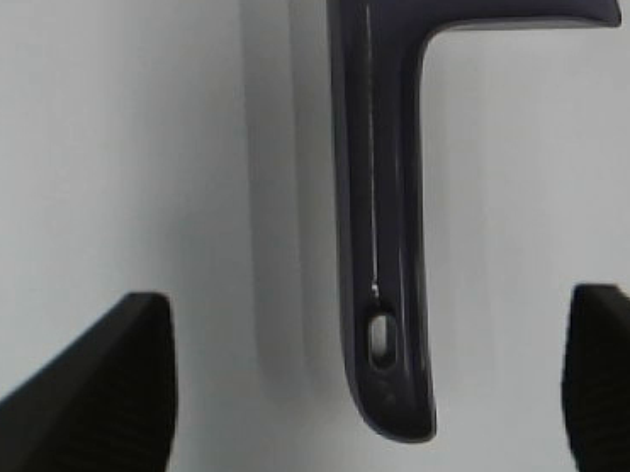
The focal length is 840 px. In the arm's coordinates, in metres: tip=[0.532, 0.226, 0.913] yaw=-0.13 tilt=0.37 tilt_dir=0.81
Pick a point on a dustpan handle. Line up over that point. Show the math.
Dustpan handle: at (394, 253)
Spot straight below the gripper: (239, 183)
Gap right in the picture ≈ 0.057 m
Gap up in the picture ≈ -0.027 m
Picture right, in the arm's axes = (cos(yaw), sin(yaw)) = (cos(-0.13), sin(-0.13)) = (0.992, -0.130)
Picture up, in the arm's axes = (-sin(yaw), cos(yaw)) = (0.130, 0.992)
Move = gap right * picture right + gap up * picture up = 0.057 * (0.992, -0.130) + (-0.027) * (0.130, 0.992) = (0.053, -0.034) m
Target = tip + move = (0.532, 0.226) + (0.053, -0.034) = (0.585, 0.192) m
Distance to move = sqrt(0.053^2 + (-0.034)^2) = 0.063 m
Already lined up (within 0.02 m)? 0.063 >= 0.02, so no
